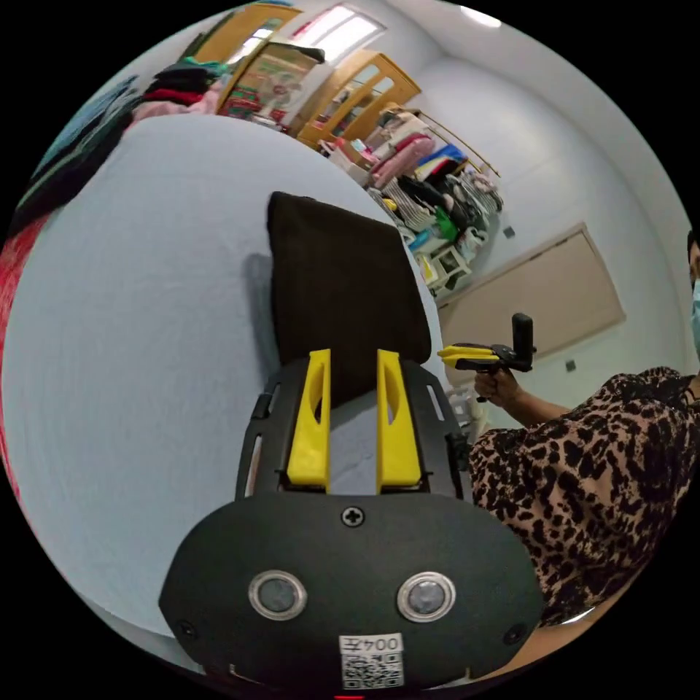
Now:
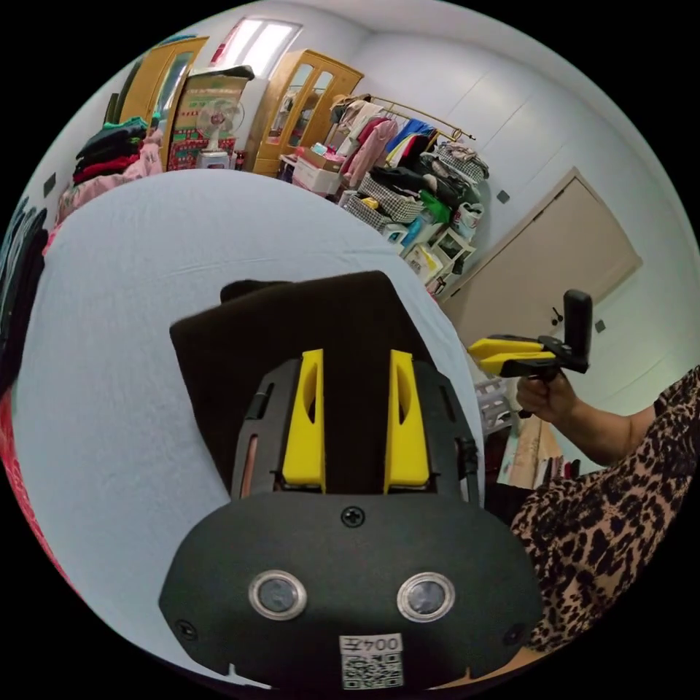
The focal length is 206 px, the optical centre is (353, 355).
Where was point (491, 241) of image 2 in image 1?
[486, 268]
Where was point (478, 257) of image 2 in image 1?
[471, 280]
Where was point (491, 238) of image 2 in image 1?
[487, 266]
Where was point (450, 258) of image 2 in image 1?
[447, 273]
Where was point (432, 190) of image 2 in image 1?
[447, 209]
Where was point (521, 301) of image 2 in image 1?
[500, 326]
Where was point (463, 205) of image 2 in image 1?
[470, 230]
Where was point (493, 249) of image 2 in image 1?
[486, 276]
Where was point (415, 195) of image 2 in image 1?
[430, 209]
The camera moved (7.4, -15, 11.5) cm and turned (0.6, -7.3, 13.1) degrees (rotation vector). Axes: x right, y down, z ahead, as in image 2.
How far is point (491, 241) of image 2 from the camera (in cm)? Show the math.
Same point in image 1: (486, 268)
Lens distortion: too large to triangulate
Depth ≈ 154.2 cm
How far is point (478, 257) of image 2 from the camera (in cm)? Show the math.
Same point in image 1: (471, 280)
Lens distortion: too large to triangulate
Depth ≈ 170.1 cm
